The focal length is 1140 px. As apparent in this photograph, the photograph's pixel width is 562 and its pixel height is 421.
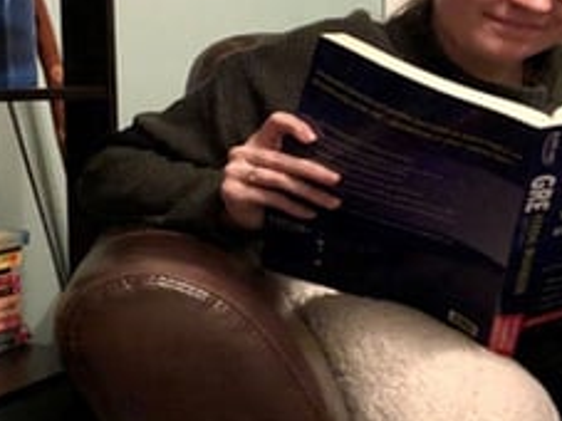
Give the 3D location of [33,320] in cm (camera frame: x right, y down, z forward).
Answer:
(-35, 15, 159)

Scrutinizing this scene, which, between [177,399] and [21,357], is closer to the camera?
[177,399]

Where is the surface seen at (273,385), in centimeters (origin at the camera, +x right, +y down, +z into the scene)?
(-1, 13, 85)

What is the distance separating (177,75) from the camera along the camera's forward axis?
6.29ft

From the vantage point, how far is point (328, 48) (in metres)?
0.88

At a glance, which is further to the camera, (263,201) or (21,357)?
(21,357)

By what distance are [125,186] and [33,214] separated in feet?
1.60

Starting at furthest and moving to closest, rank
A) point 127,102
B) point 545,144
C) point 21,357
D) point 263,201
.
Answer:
point 127,102 → point 21,357 → point 263,201 → point 545,144

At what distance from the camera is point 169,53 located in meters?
1.89

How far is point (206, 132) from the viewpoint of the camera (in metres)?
1.21

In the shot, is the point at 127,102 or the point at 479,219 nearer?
the point at 479,219

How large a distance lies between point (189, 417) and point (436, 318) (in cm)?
25

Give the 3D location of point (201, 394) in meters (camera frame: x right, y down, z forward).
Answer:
(-0.06, 0.13, 0.85)

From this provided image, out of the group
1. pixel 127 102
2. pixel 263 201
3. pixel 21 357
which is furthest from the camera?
pixel 127 102

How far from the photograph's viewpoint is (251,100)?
47.6 inches

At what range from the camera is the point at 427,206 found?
915mm

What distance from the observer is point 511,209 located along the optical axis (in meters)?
0.87

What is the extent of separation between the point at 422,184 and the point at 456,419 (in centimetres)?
18

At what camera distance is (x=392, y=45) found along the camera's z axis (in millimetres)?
1267

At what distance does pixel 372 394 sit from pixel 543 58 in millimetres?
543

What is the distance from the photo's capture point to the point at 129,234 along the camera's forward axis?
3.44 feet

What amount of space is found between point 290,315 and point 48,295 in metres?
0.73

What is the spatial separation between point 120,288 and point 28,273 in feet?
2.45
